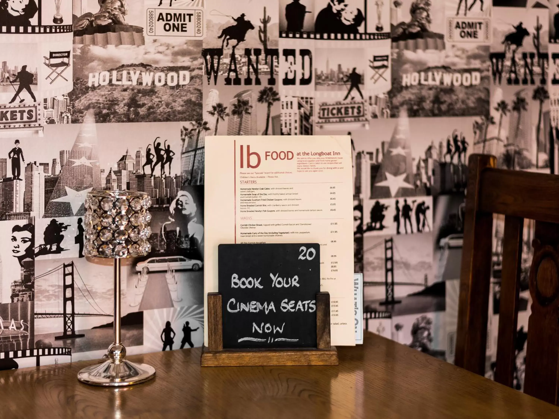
the silver lamp stand near [116, 244] / the surface at [369, 16] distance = 0.55 meters
distance from camera to the black chalkboard sign = 1.35 meters
the surface at [2, 237] distance from the black chalkboard sign near [269, 294] = 0.38 meters
Distance (the wooden menu stand near [268, 355], the surface at [332, 225]) = 0.21 meters
the surface at [332, 225] observed depth = 1.40 meters
camera depth of the wooden menu stand near [268, 355] = 1.34 meters
